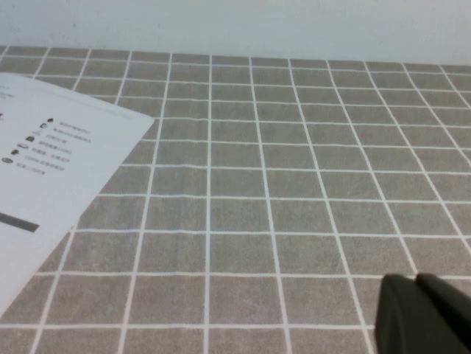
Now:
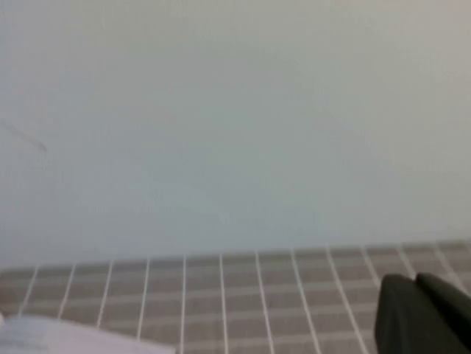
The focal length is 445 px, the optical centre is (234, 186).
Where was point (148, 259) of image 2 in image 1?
[130, 51]
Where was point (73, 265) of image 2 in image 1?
[48, 48]
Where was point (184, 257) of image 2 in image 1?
[170, 54]
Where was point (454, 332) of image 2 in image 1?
on the gripper
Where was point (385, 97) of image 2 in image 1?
out of view
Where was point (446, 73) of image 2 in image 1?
out of view
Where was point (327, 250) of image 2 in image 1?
[325, 64]
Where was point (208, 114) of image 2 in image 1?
out of view
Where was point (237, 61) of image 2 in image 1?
out of view
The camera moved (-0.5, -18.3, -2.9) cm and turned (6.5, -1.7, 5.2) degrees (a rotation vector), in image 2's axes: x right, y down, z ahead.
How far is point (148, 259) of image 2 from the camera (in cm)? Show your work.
In image 1: (130, 51)
Lens distortion: small
Without the rotation = (130, 51) rotated by (-6.5, 1.7, -5.2) degrees = (137, 114)
Shift in y = 114 - 259 = -145 px
Pixels from centre = 114 - 186 = -72 px
Depth = (focal length · move down - pixels from centre · move ahead) / shift = (445 · (-18.3) - (-72) · (-2.9)) / (-145) = (-8143.5 - 208.8) / (-145) = -8352.3 / (-145) = 57.6 cm
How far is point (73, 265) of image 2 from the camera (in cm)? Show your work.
In image 1: (48, 48)
Lens distortion: small
Without the rotation = (48, 48) rotated by (-6.5, 1.7, -5.2) degrees = (59, 119)
Shift in y = 119 - 265 = -146 px
Pixels from centre = 119 - 186 = -67 px
Depth = (focal length · move down - pixels from centre · move ahead) / shift = (445 · (-18.3) - (-67) · (-2.9)) / (-146) = (-8143.5 - 194.3) / (-146) = -8337.8 / (-146) = 57.1 cm
